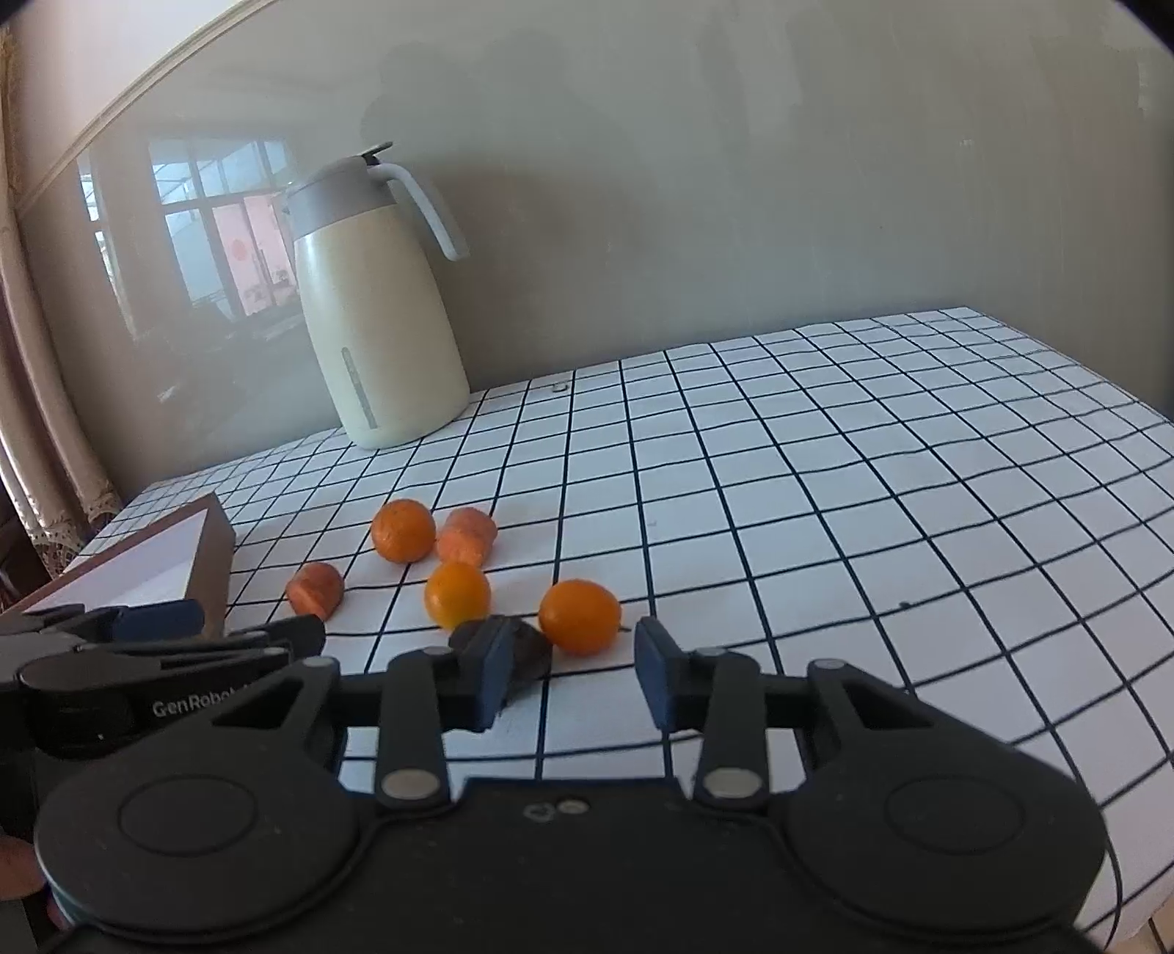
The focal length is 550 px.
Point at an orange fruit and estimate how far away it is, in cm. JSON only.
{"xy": [577, 610], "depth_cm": 21.4}
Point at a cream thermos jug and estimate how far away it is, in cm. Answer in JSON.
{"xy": [376, 319], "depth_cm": 42.8}
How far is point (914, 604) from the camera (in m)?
0.195
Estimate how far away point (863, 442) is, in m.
0.308
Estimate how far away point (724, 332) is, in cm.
53.6
